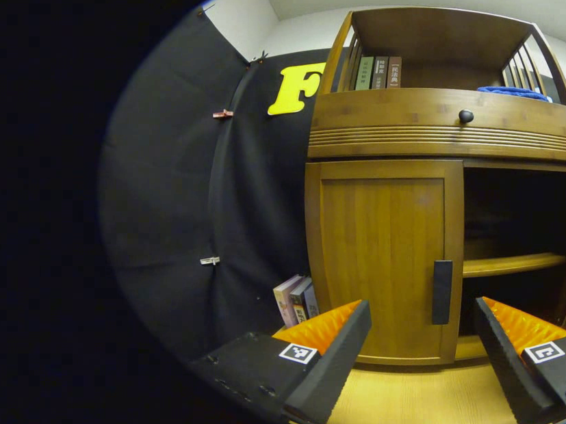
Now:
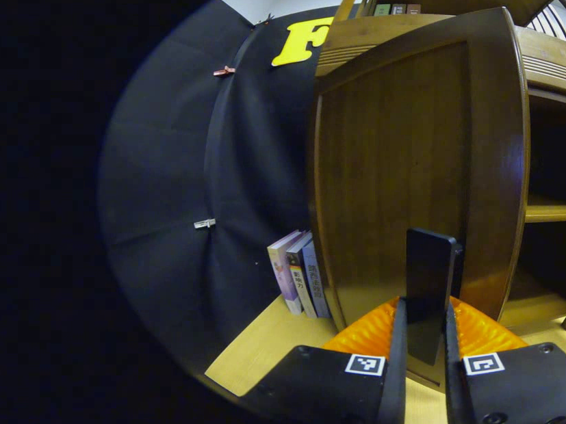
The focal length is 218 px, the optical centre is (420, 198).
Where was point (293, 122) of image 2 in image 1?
[290, 174]
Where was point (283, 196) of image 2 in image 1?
[283, 242]
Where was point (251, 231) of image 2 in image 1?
[253, 271]
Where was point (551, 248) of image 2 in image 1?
[528, 286]
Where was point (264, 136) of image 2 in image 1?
[264, 185]
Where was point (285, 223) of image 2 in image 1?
[285, 267]
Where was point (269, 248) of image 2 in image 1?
[275, 290]
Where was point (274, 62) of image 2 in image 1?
[269, 111]
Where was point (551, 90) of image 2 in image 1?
[509, 159]
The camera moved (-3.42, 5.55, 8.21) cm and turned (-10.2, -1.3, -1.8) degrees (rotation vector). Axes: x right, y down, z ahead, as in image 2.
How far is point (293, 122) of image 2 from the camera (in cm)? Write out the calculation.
Match in image 1: (290, 174)
Lens distortion: too large to triangulate
Depth ≈ 64.2 cm
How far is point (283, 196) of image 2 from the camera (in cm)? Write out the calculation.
Match in image 1: (283, 242)
Lens distortion: too large to triangulate
Depth ≈ 68.7 cm
